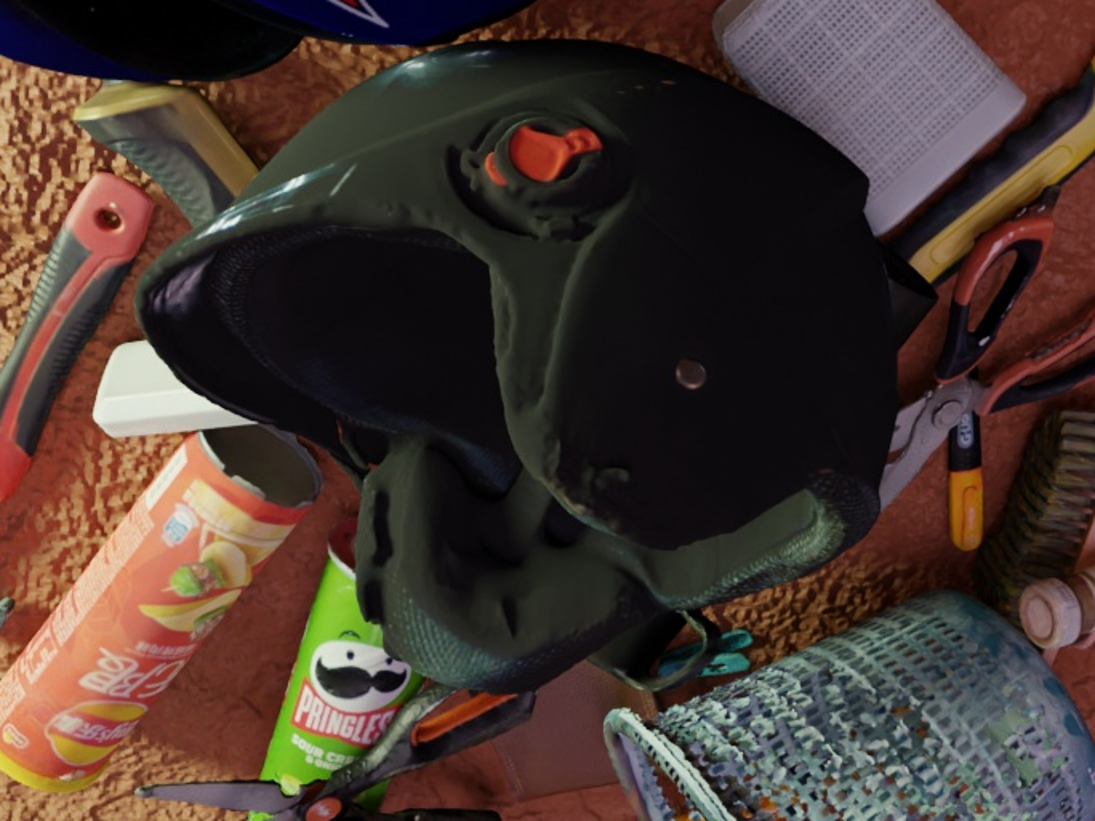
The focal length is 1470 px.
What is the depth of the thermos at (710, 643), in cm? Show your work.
Opposite edges: (935, 290), (646, 693)
Real size parallel to the image plane ≈ 23.8 cm
Apparent size = √((935 − 646)² + (693 − 290)²) = 496 px
Distance from the camera = focal length × real size / apparent size = 1470 × 23.8 / 496 = 70.5 cm
